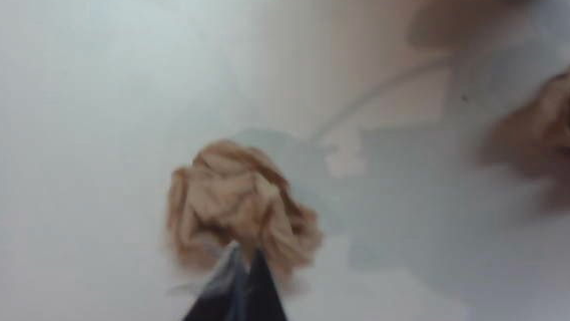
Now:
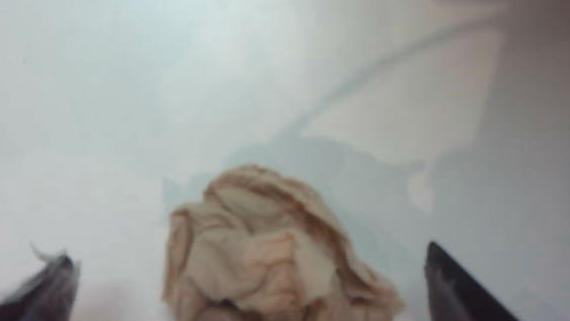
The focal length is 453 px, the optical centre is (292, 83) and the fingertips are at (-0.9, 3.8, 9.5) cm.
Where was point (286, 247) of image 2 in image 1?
[250, 183]
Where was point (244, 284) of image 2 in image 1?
[224, 207]
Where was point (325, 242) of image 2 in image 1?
[273, 183]
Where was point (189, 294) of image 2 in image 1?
[188, 217]
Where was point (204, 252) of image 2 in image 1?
[198, 190]
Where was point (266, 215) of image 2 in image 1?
[236, 170]
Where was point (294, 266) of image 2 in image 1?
[255, 193]
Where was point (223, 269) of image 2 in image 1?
[211, 199]
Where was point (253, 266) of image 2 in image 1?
[230, 195]
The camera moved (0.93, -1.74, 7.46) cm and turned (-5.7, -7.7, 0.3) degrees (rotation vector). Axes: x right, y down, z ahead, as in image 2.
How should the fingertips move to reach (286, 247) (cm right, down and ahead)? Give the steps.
Same point in image 1: (250, 183)
Lens distortion: small
Corrected for the turn = (250, 183) rotated by (5.7, 7.7, -0.3) degrees = (312, 136)
Shift in y = 136 - 247 = -111 px
Pixels from centre = 136 - 83 = 53 px
Depth = (focal length * move down - pixels from centre * move ahead) / shift = (453 * (-1.74) - 53 * 7.46) / (-111) = (-788.22 - 395.38) / (-111) = -1183.6 / (-111) = 10.7 cm
Right of the camera = (x - centre x) * depth / focal length = (286 - 292) * 10.7 / 453 = -0.1 cm
Down from the camera = (y - centre y) * depth / focal length = (247 - 83) * 10.7 / 453 = 3.9 cm
Offset = (right, down, depth) - fingertips = (-0.1, 3.9, 10.7) - (-0.9, 3.8, 9.5) = (0.8, 0.1, 1.2) cm
If I closed now, would that point be between the fingertips? maybe
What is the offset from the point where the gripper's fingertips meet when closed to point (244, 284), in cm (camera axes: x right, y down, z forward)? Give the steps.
Same point in image 1: (224, 207)
Lens distortion: small
Corrected for the turn = (224, 207) rotated by (5.7, 7.7, -0.3) degrees = (287, 159)
Shift in y = 159 - 284 = -125 px
Pixels from centre = 159 - 83 = 76 px
Depth = (focal length * move down - pixels from centre * move ahead) / shift = (453 * (-1.74) - 76 * 7.46) / (-125) = (-788.22 - 566.96) / (-125) = -1355.18 / (-125) = 10.8 cm
Right of the camera = (x - centre x) * depth / focal length = (244 - 292) * 10.8 / 453 = -1.1 cm
Down from the camera = (y - centre y) * depth / focal length = (284 - 83) * 10.8 / 453 = 4.8 cm
Offset = (right, down, depth) - fingertips = (-1.1, 4.8, 10.8) - (-0.9, 3.8, 9.5) = (-0.2, 1.0, 1.3) cm
If I closed now, would that point be between the fingertips? maybe
